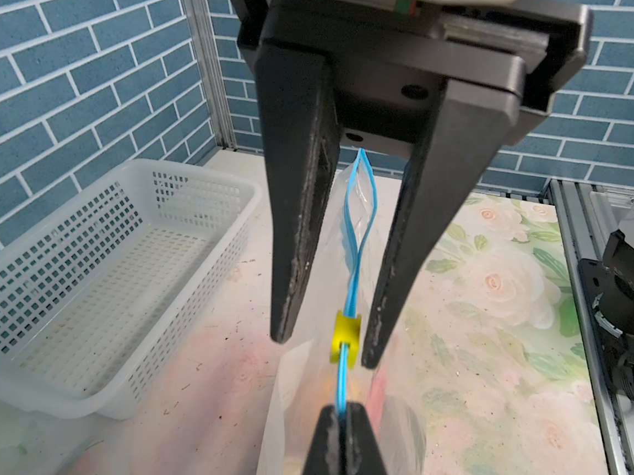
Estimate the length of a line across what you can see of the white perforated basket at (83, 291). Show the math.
Actual span ~ 35.8 cm
Edges: (0, 401), (161, 161)
Apparent span = sqrt((161 - 0)**2 + (401 - 161)**2) = 289 px
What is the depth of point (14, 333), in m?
0.468
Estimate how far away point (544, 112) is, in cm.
10.4
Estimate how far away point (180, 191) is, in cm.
61.6
